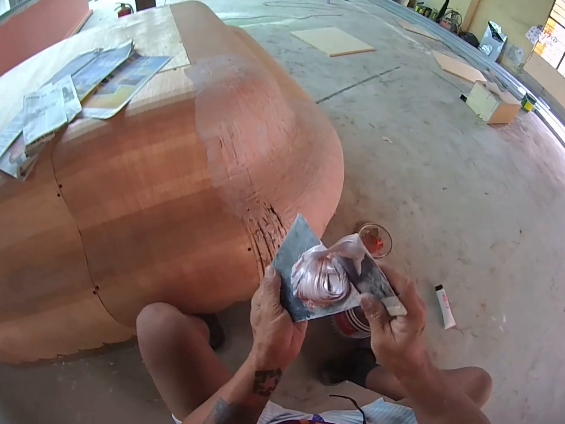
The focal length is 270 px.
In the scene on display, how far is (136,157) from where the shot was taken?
0.464 m

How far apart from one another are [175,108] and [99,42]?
626 mm

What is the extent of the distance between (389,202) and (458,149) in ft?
2.339

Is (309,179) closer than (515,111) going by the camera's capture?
Yes

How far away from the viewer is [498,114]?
1502mm

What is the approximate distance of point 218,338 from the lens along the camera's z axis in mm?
742

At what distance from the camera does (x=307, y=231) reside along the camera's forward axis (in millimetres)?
359

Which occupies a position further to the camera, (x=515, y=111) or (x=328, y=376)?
(x=515, y=111)

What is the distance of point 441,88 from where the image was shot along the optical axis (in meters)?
1.690

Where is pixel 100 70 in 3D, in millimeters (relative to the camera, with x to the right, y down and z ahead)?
(-485, -363, 524)

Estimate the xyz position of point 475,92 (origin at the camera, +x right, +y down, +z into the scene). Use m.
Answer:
(1.431, -0.883, 1.496)

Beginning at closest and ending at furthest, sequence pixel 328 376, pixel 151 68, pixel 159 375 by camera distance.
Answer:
1. pixel 159 375
2. pixel 151 68
3. pixel 328 376

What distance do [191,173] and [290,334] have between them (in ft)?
1.209

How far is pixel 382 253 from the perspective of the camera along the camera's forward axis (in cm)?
97.9

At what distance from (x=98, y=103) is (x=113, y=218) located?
0.251 meters

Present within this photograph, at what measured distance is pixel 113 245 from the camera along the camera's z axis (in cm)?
49.0

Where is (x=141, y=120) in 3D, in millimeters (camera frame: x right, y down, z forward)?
(-270, -170, 449)

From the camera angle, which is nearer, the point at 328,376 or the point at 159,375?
the point at 159,375

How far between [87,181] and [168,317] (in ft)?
1.024

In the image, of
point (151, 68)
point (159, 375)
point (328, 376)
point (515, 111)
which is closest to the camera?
point (159, 375)

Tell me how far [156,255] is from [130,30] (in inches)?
31.84

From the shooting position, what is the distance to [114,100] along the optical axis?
457mm

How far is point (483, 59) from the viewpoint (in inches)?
88.18
